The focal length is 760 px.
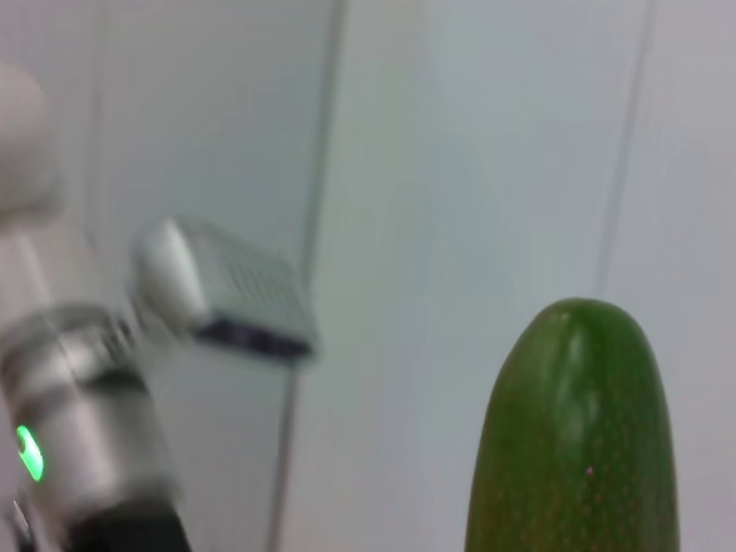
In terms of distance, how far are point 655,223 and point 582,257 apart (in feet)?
0.239

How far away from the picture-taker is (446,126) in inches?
29.68

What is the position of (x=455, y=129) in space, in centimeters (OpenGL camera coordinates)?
(8.5, 14.2, -73.7)

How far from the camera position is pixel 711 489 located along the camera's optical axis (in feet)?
1.445

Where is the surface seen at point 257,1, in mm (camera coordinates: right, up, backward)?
(-167, 415, -1157)

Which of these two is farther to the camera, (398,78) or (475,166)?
(398,78)

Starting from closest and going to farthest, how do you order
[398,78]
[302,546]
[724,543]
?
[724,543]
[398,78]
[302,546]

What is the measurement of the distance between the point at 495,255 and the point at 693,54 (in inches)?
9.60

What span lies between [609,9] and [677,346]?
241mm

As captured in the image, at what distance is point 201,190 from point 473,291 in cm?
65.7

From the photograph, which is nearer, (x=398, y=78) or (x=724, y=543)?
(x=724, y=543)

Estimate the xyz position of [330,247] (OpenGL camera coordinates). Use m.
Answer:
(-0.053, 0.040, -1.074)

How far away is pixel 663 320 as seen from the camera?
1.570 feet

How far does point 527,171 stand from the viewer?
62.2cm

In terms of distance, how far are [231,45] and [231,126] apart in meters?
0.120

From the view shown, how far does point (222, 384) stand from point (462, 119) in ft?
2.172

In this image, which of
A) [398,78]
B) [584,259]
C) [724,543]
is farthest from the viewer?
[398,78]

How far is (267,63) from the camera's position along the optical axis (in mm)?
1190

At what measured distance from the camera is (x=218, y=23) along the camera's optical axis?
3.756ft

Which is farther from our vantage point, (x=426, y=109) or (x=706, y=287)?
(x=426, y=109)

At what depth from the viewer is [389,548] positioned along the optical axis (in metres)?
0.848

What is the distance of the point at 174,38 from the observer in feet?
3.719

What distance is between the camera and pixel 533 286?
0.608 m
